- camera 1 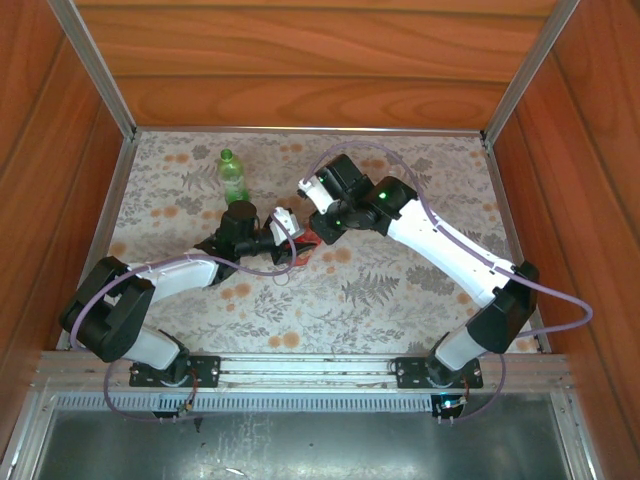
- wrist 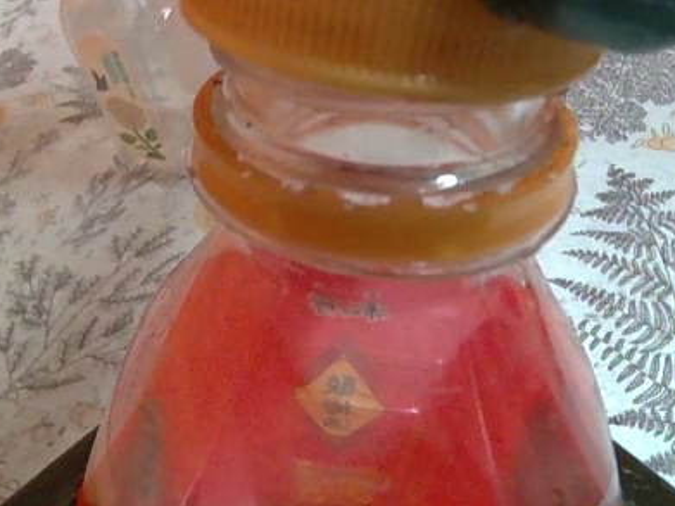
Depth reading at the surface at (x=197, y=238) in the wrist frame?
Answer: 336 millimetres
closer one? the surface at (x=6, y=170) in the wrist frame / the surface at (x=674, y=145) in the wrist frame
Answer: The surface at (x=674, y=145) in the wrist frame
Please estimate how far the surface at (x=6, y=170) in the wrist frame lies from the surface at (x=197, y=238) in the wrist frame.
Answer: 144 millimetres
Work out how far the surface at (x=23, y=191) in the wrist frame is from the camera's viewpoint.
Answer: 378 millimetres
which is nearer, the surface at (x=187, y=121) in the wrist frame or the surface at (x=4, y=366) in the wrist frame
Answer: The surface at (x=4, y=366) in the wrist frame
